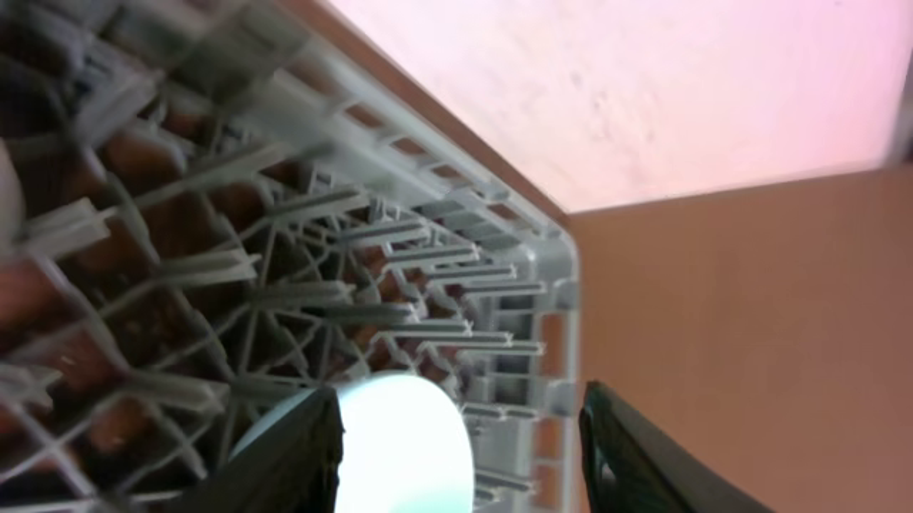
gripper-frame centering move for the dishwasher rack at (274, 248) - left by 11.0 centimeters; down by 4.3 centimeters
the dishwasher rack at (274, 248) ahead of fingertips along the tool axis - 18.7 centimeters
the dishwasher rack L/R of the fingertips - left
